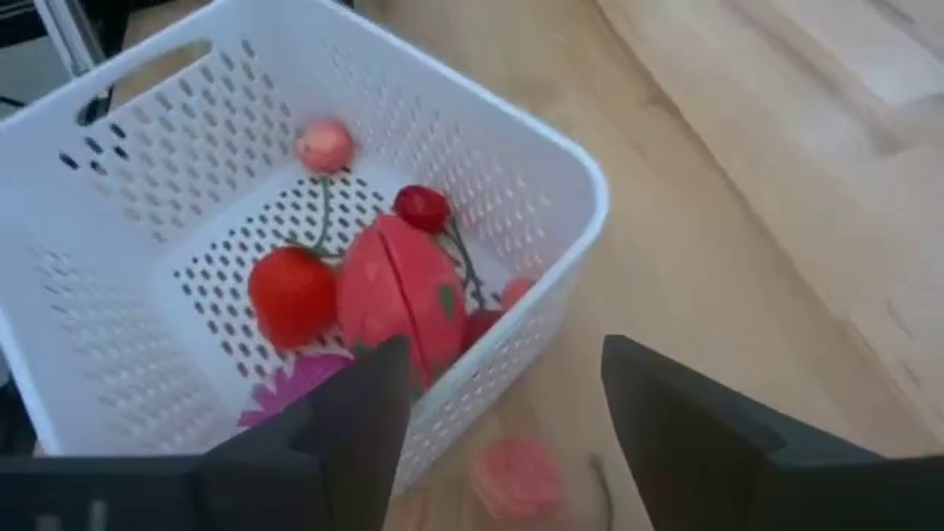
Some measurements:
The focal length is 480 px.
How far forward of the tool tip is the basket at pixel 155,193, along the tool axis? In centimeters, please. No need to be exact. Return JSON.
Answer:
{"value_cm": 12}
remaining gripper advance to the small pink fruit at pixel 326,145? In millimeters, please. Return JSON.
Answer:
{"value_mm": 154}
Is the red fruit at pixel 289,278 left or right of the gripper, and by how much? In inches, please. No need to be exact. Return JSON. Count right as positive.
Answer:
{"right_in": -3}
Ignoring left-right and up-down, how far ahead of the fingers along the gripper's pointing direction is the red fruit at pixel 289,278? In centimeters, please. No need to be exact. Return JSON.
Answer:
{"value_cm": 8}
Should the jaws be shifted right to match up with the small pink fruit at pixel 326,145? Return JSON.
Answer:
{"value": false}
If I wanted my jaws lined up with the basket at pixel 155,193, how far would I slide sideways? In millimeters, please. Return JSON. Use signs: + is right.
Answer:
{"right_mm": -157}
